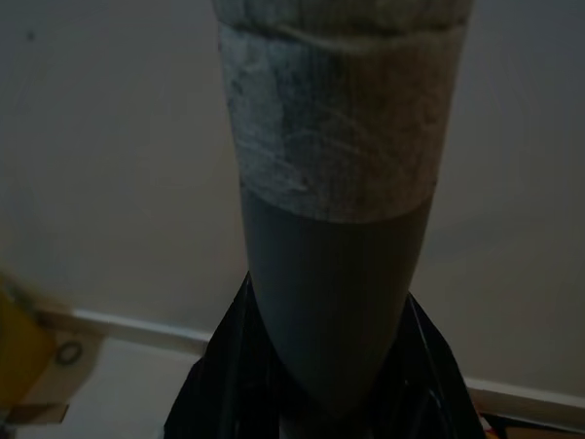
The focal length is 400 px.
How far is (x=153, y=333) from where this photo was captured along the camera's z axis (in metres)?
0.885

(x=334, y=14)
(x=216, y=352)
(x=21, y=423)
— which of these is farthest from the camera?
(x=21, y=423)

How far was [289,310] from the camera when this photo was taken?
0.199ft

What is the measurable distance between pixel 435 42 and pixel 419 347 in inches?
1.93

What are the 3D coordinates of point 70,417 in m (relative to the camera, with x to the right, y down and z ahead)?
(-0.486, 0.434, 0.866)

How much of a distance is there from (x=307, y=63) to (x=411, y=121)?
0.051ft

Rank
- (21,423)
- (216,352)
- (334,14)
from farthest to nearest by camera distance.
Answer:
(21,423) → (216,352) → (334,14)

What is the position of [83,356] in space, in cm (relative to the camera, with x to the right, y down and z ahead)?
(-50.7, 33.3, 96.0)

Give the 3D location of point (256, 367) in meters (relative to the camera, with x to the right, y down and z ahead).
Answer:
(-0.006, 0.024, 0.063)

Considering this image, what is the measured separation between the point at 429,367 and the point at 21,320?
42.82 inches

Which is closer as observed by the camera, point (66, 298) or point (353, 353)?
point (353, 353)

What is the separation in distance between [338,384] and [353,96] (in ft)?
0.151

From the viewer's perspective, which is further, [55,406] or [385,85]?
[55,406]

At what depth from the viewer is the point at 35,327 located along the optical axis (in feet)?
3.141

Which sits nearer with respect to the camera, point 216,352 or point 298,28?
point 298,28

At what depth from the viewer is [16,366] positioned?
89.5 cm

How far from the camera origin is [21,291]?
0.976 m

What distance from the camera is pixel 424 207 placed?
6.2cm

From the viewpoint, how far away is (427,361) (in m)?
0.067

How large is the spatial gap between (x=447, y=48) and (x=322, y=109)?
17 mm

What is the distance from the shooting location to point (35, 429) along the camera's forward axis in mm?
863

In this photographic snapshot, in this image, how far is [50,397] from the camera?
904 mm
